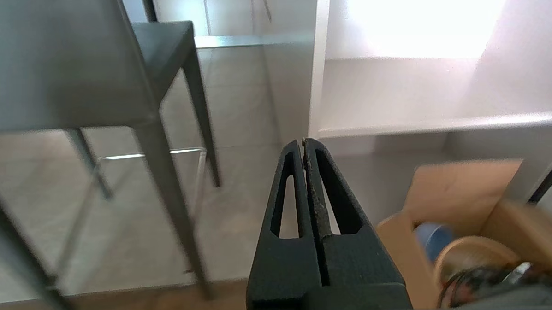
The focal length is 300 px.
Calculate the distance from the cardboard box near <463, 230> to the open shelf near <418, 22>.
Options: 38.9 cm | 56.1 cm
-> 56.1 cm
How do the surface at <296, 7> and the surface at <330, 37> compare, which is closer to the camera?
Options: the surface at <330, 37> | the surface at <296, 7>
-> the surface at <296, 7>
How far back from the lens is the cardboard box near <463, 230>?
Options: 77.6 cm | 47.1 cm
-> 77.6 cm
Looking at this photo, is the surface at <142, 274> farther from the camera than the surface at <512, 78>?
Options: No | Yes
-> Yes
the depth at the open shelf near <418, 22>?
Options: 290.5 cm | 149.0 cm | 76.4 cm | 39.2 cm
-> 76.4 cm
